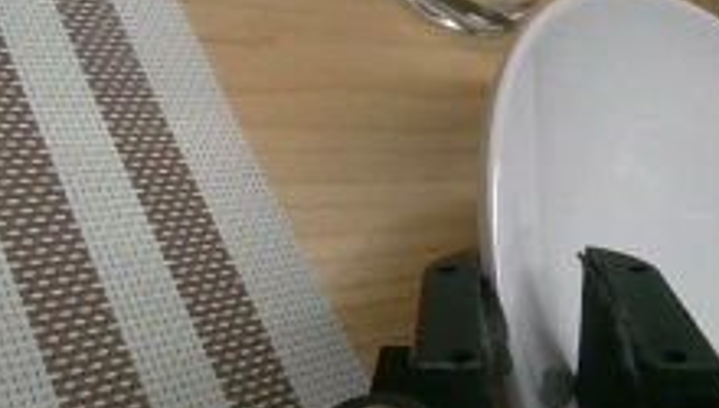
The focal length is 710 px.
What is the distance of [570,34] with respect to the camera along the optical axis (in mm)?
172

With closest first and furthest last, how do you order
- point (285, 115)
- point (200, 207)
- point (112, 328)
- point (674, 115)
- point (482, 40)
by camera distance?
point (112, 328), point (200, 207), point (285, 115), point (674, 115), point (482, 40)

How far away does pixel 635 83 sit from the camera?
188mm

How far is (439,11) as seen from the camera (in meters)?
0.216

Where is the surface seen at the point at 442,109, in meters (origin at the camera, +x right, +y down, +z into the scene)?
(0.023, -0.025, 0.194)

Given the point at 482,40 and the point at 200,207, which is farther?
the point at 482,40

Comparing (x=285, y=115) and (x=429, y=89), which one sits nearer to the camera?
(x=285, y=115)

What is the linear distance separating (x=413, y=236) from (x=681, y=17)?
0.105m

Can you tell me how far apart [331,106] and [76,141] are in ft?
0.193

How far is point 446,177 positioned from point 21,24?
0.093m

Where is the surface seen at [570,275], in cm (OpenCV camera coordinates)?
(4.4, 1.5, 14.2)

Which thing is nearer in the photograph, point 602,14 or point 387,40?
point 602,14

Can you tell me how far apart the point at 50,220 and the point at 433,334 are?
0.073 meters

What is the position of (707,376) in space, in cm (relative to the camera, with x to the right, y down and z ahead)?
(3.6, 1.8, 6.8)

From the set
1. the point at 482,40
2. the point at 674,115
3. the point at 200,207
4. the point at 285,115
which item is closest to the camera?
the point at 200,207

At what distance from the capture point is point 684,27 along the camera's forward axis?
195 millimetres

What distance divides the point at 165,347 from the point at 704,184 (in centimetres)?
15.4

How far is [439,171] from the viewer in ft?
0.580

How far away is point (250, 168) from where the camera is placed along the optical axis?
0.493 ft

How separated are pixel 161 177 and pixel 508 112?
6.5 centimetres

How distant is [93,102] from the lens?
144 mm

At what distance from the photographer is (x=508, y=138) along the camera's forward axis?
0.117 m

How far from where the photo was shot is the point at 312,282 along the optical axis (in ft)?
0.454
